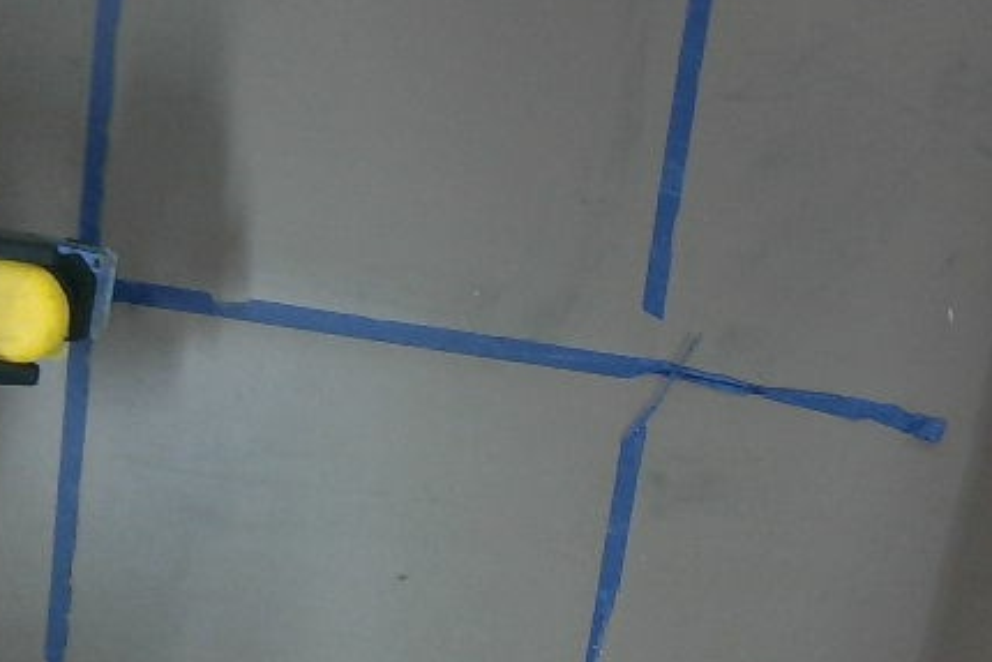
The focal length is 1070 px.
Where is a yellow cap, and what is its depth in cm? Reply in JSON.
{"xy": [10, 307], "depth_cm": 37.7}
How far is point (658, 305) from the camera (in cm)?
46.1
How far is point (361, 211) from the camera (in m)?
0.455
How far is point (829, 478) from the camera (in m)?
0.473
